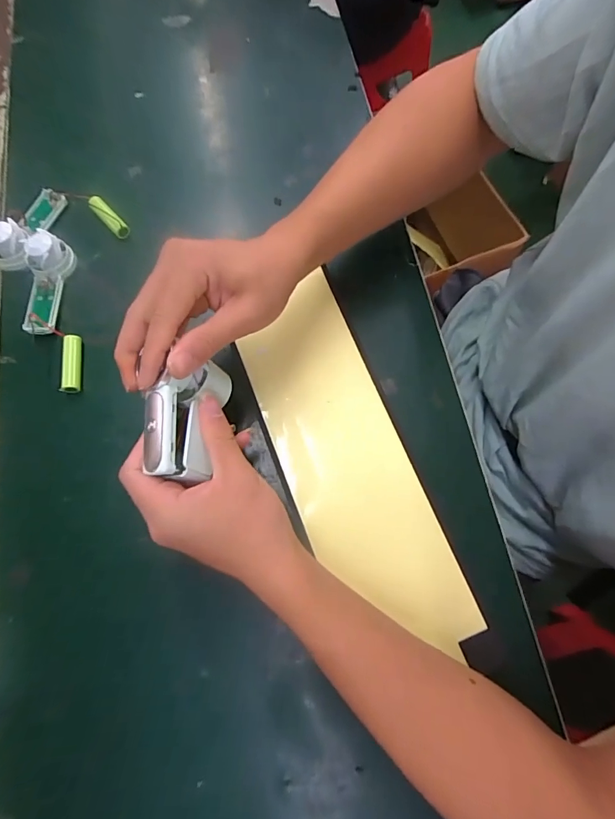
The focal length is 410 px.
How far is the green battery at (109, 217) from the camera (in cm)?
40.8
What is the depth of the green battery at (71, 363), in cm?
36.6
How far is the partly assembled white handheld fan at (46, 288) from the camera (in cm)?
37.6
